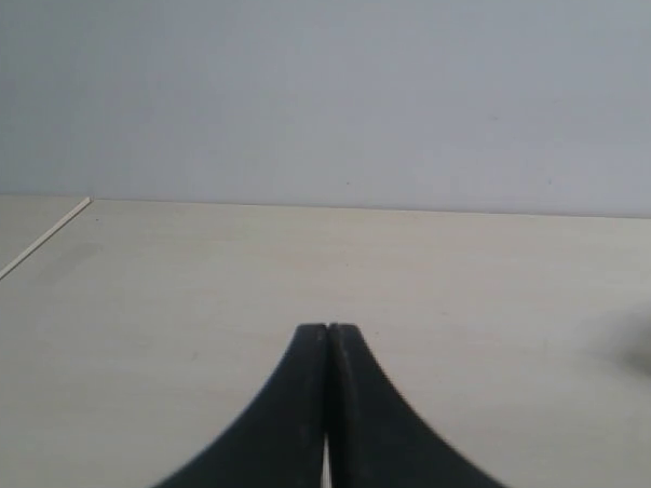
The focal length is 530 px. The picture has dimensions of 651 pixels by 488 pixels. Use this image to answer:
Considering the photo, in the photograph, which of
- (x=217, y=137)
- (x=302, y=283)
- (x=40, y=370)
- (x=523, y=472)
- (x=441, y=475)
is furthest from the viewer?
(x=217, y=137)

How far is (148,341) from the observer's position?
453mm

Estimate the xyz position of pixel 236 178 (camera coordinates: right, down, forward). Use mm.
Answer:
(-112, -83, 671)

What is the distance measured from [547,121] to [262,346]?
39.3cm

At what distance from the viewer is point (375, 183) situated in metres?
0.650

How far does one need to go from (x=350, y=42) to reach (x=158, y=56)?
216 millimetres

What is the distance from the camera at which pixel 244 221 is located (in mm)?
648

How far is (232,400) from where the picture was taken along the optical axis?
392 mm

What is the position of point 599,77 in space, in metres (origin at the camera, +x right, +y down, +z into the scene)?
(0.284, -0.173, 0.549)

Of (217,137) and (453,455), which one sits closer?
(453,455)

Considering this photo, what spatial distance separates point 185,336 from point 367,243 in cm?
22.8

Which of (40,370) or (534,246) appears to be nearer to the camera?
(40,370)

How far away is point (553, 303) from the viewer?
488 millimetres

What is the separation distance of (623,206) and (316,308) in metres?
0.399

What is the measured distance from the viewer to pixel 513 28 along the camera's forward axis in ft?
1.749

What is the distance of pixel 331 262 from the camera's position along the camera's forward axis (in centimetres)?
55.7

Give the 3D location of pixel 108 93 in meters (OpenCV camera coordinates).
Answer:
(-0.255, -0.177, 0.624)

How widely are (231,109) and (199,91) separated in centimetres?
4.1

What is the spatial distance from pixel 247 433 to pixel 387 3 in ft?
1.758

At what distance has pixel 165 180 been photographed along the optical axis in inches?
26.97

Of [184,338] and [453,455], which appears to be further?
[184,338]

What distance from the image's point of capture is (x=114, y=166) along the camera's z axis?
68.1 cm

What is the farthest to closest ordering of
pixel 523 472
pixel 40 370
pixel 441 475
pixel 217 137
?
pixel 217 137, pixel 40 370, pixel 523 472, pixel 441 475
